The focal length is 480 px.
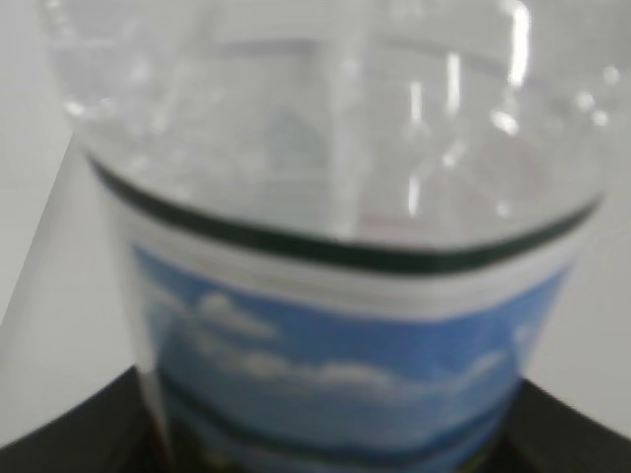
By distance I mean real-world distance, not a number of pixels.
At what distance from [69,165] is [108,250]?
95mm

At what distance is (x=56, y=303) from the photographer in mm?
390

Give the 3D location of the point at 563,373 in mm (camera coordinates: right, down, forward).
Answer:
(167, 105, 332)

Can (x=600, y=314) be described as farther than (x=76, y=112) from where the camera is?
No

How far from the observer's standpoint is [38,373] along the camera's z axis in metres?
0.364

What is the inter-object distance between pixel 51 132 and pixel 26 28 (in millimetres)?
83

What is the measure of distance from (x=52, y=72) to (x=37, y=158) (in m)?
0.075

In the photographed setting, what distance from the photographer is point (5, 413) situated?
35.0 cm

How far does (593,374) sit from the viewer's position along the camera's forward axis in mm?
326

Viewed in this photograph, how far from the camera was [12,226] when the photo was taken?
36.7 cm

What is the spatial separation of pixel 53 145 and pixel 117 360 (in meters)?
0.190

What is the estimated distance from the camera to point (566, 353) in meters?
0.338

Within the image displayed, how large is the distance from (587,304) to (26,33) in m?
0.462

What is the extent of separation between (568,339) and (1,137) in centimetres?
42.7

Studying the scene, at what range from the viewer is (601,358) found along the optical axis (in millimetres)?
330

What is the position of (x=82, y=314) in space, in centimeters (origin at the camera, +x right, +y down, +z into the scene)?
(-18.6, 7.6, 38.6)

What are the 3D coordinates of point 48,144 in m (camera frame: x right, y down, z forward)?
(-0.224, -0.062, 0.406)

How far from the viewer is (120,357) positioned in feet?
1.213

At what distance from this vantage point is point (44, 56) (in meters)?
0.395
